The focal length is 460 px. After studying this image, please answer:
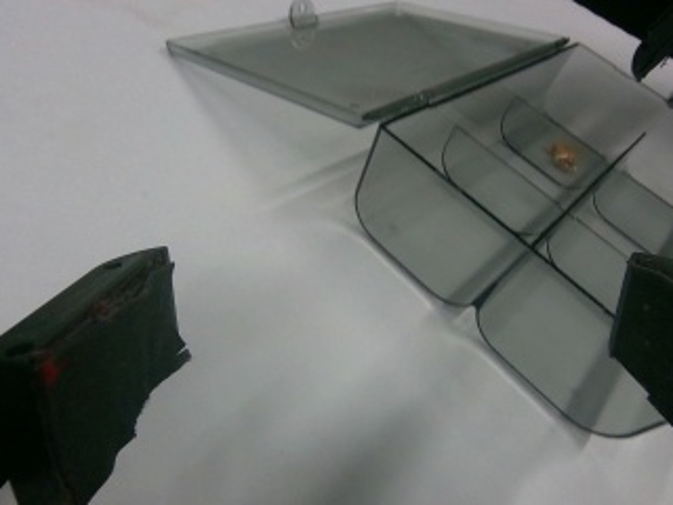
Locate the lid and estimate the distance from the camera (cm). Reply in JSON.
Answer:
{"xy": [379, 53], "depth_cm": 27.5}

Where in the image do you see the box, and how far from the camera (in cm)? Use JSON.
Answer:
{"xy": [432, 226], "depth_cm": 15.2}

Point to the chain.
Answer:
(566,154)

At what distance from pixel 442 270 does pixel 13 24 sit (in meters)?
0.214

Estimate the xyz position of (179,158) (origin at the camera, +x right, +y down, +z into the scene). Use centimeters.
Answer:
(-6.1, -3.6, 17.9)

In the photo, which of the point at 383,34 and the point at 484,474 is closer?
the point at 484,474

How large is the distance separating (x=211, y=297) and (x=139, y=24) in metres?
0.165

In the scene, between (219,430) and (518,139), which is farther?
(518,139)

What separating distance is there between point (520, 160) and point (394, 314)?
0.435ft

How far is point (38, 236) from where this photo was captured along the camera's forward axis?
0.143m

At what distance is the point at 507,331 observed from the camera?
15.0 cm

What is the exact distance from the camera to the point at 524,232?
20.2cm

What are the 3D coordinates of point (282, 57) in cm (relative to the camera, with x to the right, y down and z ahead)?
(-2.8, -10.4, 24.5)

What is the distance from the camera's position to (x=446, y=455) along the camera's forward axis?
0.132m

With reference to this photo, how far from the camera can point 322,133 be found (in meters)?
0.212

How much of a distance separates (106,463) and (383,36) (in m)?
0.289

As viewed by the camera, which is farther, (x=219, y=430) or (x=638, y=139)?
(x=638, y=139)

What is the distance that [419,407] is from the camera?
139 mm

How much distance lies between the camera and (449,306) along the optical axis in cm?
16.6

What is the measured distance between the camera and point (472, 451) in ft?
0.441
